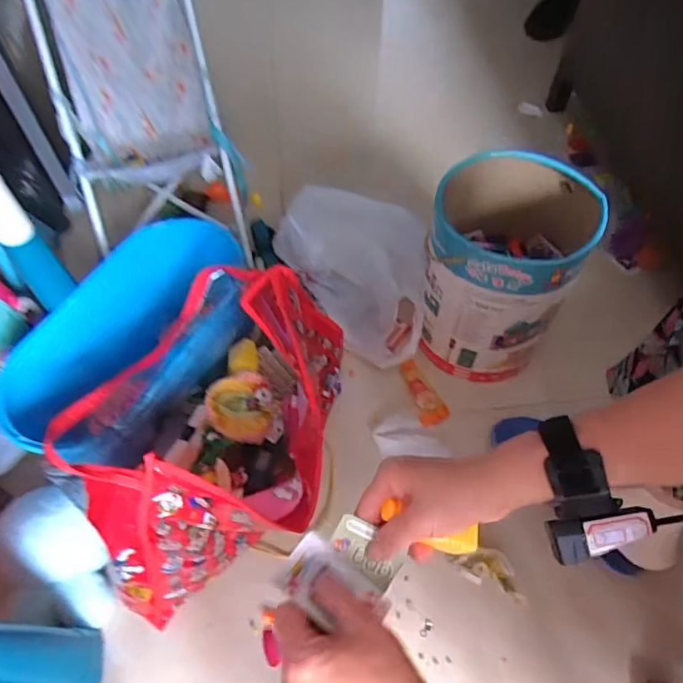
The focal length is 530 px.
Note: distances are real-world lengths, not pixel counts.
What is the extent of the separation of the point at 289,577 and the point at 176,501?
167 mm

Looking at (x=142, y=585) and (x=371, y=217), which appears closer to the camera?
(x=142, y=585)

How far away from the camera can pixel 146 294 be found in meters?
0.786

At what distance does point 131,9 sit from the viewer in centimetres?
86.5

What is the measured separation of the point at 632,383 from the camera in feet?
1.877

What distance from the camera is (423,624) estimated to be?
68.0 cm

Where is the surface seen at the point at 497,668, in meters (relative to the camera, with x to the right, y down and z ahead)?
(0.198, 0.415, 0.659)

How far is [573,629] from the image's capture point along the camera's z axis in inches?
27.71

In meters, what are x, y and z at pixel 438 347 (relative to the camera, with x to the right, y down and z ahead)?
(0.157, 0.010, 0.857)

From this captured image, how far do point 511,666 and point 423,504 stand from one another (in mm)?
436

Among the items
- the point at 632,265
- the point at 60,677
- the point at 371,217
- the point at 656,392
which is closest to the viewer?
the point at 656,392

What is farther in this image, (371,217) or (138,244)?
(371,217)

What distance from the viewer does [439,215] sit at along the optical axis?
27.66 inches

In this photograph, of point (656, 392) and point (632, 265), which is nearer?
point (656, 392)

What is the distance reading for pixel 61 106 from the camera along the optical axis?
0.837 metres

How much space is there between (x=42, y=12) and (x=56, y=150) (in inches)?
8.32

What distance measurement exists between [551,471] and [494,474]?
1.49 inches

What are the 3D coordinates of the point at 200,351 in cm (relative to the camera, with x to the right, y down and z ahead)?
(-18.2, 1.3, 67.8)

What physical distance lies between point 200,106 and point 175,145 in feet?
0.270

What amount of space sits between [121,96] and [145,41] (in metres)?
0.103

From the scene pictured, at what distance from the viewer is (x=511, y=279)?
0.661 meters

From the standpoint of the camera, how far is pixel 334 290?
93.2cm

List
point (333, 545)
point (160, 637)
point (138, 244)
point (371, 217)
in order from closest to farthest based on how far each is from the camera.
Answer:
point (333, 545) < point (160, 637) < point (138, 244) < point (371, 217)
